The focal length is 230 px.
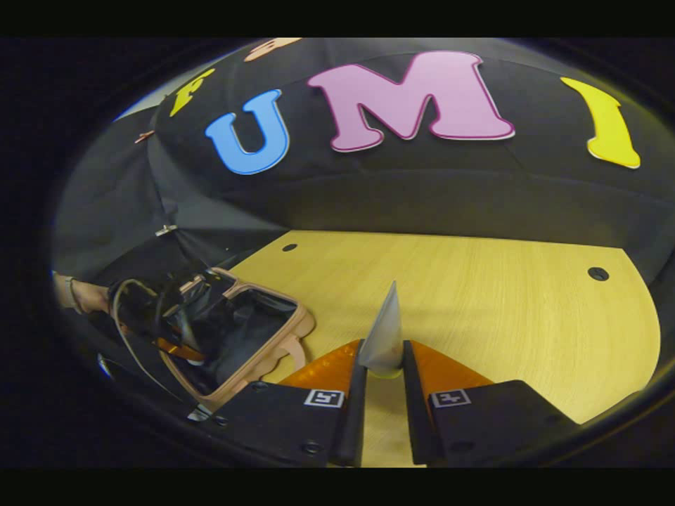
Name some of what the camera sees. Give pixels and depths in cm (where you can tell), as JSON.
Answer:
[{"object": "table", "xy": [527, 330], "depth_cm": 23.0}, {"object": "pale sachet", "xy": [384, 341]}]

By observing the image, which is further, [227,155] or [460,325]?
[227,155]

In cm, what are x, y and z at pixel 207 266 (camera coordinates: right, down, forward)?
(-59.2, 5.9, 87.5)

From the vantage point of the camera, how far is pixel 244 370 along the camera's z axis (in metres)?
0.263

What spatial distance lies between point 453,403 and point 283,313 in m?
0.388

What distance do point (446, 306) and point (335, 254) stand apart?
1.215ft

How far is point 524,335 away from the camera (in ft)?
0.743

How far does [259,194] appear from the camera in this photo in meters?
0.723

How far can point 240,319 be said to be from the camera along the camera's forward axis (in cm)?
46.0

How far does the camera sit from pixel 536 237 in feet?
1.297

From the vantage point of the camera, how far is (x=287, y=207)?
2.384ft

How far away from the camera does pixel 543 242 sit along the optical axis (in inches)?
15.33

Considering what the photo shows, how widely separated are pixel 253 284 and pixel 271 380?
0.251m

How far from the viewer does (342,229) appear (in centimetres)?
73.4

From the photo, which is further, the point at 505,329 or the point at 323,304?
the point at 323,304

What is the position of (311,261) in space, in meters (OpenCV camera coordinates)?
(-0.075, 0.026, 0.647)

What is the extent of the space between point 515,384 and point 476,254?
47.4cm

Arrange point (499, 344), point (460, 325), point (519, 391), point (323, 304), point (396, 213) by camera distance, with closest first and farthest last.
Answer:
point (519, 391), point (499, 344), point (460, 325), point (323, 304), point (396, 213)
